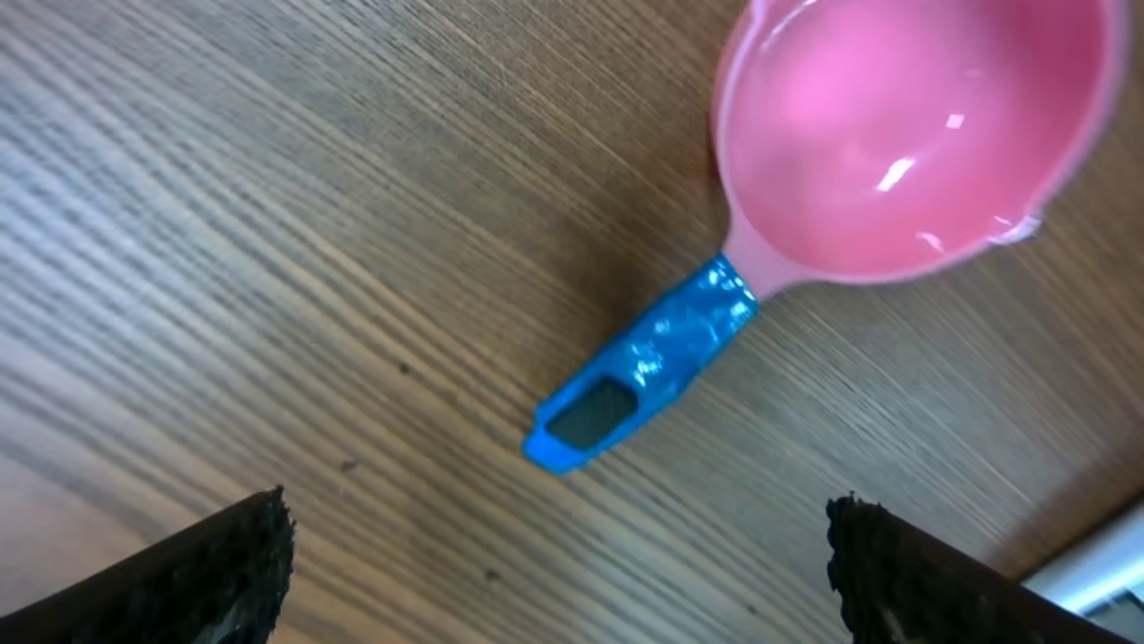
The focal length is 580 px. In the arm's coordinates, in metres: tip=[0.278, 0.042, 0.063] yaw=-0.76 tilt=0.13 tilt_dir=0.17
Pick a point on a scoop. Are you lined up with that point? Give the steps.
Scoop: at (912, 110)
Going straight down, the gripper lands at: (548, 351)
Gap right in the image ≈ 0.089 m
Gap up in the image ≈ 0.067 m
Image right, in the arm's axes = (cos(yaw), sin(yaw)) = (cos(-0.76), sin(-0.76)) = (0.725, -0.689)
Image up, in the arm's axes = (-sin(yaw), cos(yaw)) = (0.689, 0.725)
Move = gap right × image right + gap up × image up = 0.089 × (0.725, -0.689) + 0.067 × (0.689, 0.725) = (0.111, -0.013) m
New position = tip + move = (0.278, 0.042) + (0.111, -0.013) = (0.389, 0.029) m
Length of the move = √(0.111² + (-0.013)²) = 0.112 m
Lined up (within 0.02 m)? 0.112 ≥ 0.02, so no
